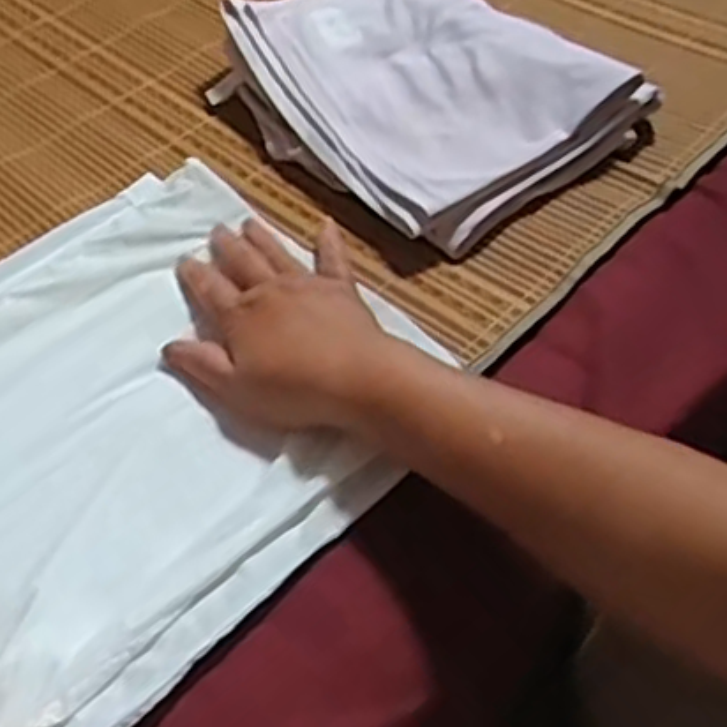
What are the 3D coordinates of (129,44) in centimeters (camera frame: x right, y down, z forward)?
(-18.8, -25.5, 79.3)

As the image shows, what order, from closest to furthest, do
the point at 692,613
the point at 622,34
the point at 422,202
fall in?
the point at 692,613, the point at 422,202, the point at 622,34

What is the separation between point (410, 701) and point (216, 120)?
43.0 centimetres

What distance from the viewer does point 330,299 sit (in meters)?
0.582

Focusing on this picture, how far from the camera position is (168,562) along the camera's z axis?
0.506 meters

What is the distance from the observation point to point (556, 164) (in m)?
0.651

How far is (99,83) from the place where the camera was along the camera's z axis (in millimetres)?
761

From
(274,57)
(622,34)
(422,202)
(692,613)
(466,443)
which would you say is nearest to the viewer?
(692,613)

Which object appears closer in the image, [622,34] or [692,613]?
[692,613]

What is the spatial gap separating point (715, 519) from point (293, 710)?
0.203 meters

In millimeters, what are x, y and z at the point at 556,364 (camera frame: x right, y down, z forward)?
(110, 0, 587)

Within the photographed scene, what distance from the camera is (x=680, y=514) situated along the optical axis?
1.411 feet

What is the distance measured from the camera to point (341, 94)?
0.685m

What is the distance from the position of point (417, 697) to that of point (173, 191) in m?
0.348

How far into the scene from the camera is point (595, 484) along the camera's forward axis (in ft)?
1.488

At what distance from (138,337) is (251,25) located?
0.261m

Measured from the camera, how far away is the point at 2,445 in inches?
21.37

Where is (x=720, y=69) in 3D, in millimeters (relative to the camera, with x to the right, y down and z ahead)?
(257, -211, 725)

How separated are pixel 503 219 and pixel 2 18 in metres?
0.466

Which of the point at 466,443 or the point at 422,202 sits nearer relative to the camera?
the point at 466,443

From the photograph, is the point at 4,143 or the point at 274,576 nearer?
the point at 274,576

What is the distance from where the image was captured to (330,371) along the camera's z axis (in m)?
0.522

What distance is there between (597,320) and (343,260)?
0.155 m
